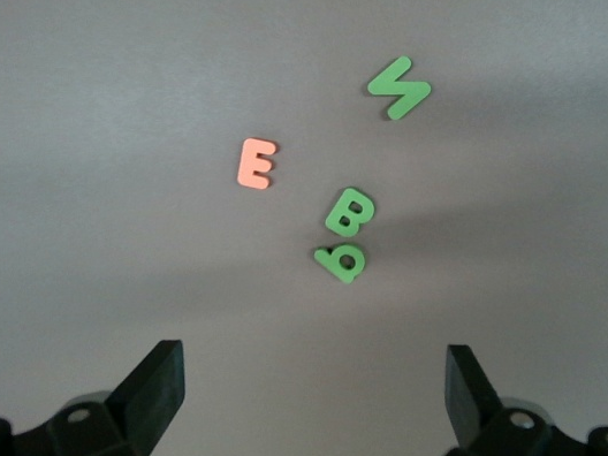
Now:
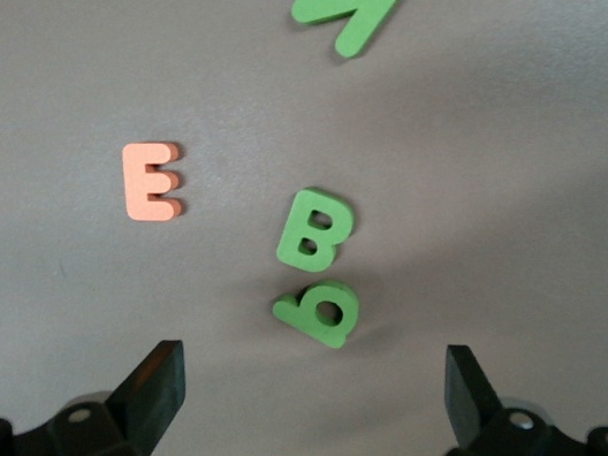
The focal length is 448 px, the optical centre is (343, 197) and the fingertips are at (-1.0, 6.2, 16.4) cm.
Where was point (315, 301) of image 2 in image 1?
[340, 254]
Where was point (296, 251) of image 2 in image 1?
[337, 222]
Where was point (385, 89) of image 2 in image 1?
[409, 140]
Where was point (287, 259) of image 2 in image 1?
[331, 226]
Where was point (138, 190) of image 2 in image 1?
[248, 167]
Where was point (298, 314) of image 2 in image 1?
[329, 260]
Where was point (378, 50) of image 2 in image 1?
[411, 117]
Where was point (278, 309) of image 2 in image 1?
[317, 254]
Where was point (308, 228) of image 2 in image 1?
[347, 210]
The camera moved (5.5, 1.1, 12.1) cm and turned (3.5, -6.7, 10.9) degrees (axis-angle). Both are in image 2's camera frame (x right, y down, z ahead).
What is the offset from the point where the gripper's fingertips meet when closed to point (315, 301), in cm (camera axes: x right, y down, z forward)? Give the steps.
Match in image 1: (340, 254)
Lens distortion: small
With the camera's turn undone = (340, 254) rotated by (-3.5, 6.7, -10.9) degrees = (406, 277)
Disparity in x = 406 - 315 = 91 px
Pixels from centre = 406 - 343 = 63 px
Depth = (focal length · move right - pixels from centre · move ahead) / disparity = (448 · 5.5 - 63 · 12.1) / 91 = (2464 - 762.3) / 91 = 1701.7 / 91 = 18.7 cm
Right of the camera = (x - centre x) · depth / focal length = (315 - 343) · 18.7 / 448 = -1.2 cm
Down from the camera = (y - centre y) · depth / focal length = (301 - 197) · 18.7 / 448 = 4.3 cm
Offset = (right, down, depth) - fingertips = (-1.2, 4.3, 18.7) - (-1.0, 6.2, 16.4) = (-0.2, -1.9, 2.3) cm
Is that point where the fingertips would close? no
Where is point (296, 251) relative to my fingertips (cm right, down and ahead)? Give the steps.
Match in image 1: (337, 222)
Lens distortion: small
With the camera's turn undone = (337, 222) rotated by (-3.5, 6.7, -10.9) degrees = (397, 245)
Disparity in x = 397 - 296 = 101 px
Pixels from centre = 397 - 343 = 54 px
Depth = (focal length · move right - pixels from centre · move ahead) / disparity = (448 · 5.5 - 54 · 12.1) / 101 = (2464 - 653.4) / 101 = 1810.6 / 101 = 17.9 cm
Right of the camera = (x - centre x) · depth / focal length = (296 - 343) · 17.9 / 448 = -1.9 cm
Down from the camera = (y - centre y) · depth / focal length = (251 - 197) · 17.9 / 448 = 2.2 cm
Offset = (right, down, depth) - fingertips = (-1.9, 2.2, 17.9) - (-1.0, 6.2, 16.4) = (-0.9, -4.0, 1.5) cm
Is that point where the fingertips would close? no
